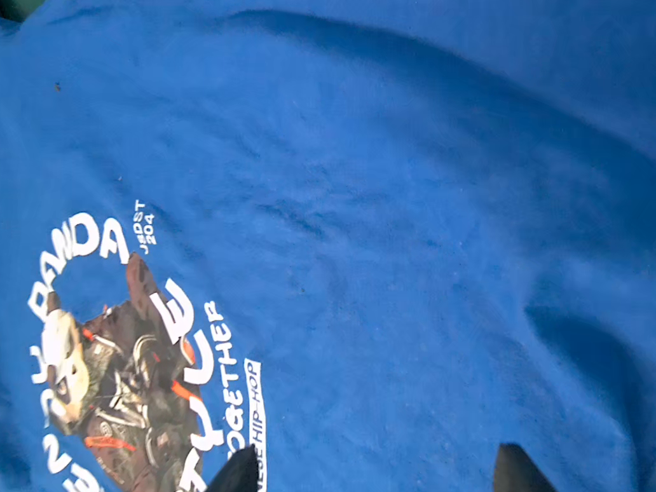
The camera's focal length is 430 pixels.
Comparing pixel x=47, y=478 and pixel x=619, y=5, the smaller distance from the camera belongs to pixel x=619, y=5.
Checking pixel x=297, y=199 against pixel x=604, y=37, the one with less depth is pixel x=604, y=37.
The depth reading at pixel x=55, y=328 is 34.3 cm.
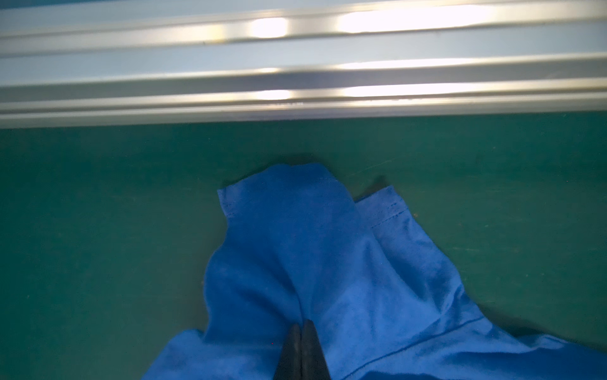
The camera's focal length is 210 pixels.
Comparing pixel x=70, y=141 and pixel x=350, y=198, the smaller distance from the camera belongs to pixel x=350, y=198.
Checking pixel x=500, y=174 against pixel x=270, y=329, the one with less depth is pixel x=270, y=329.
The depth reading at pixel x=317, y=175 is 15.0 cm.
